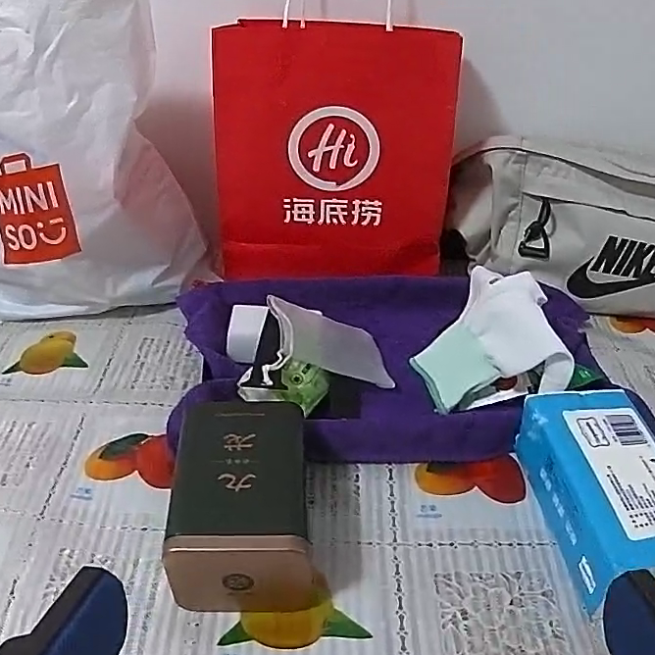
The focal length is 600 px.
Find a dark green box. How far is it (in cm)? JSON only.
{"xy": [234, 500], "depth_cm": 32.7}
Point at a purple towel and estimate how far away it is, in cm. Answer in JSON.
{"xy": [377, 324], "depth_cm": 57.9}
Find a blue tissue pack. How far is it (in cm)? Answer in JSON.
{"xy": [622, 490], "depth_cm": 35.8}
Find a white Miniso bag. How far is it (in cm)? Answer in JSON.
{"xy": [53, 167], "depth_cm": 42.9}
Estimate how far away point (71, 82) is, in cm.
40.0
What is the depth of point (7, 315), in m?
0.54
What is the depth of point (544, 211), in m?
0.58
